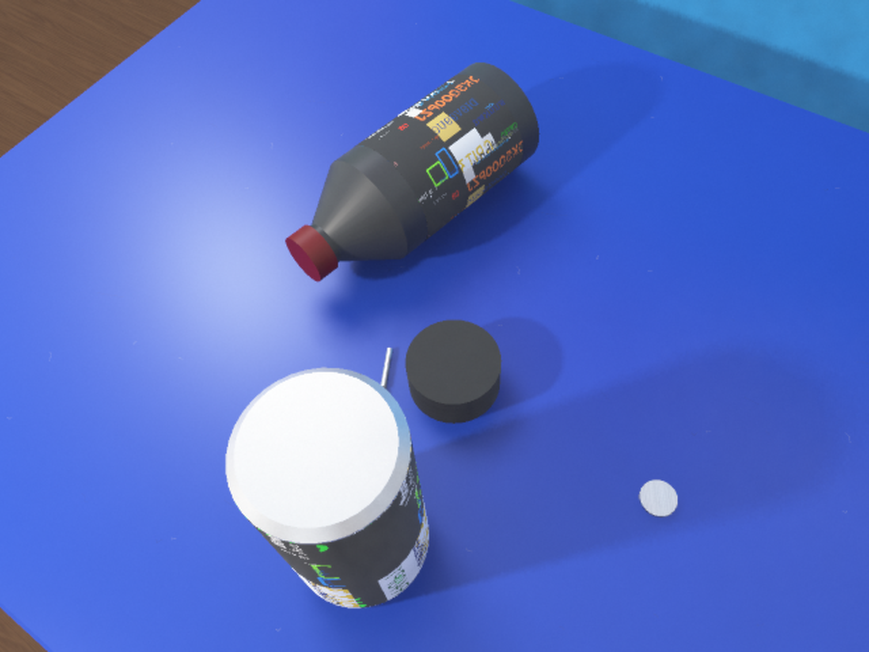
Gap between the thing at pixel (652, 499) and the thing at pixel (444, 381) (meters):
0.087
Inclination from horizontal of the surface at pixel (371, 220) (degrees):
56
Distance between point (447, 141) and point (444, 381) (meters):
0.135
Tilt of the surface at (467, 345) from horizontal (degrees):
0
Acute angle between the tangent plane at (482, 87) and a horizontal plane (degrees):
5
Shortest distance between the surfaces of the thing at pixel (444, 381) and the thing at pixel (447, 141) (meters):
0.049
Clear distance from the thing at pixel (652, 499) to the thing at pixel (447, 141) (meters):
0.179
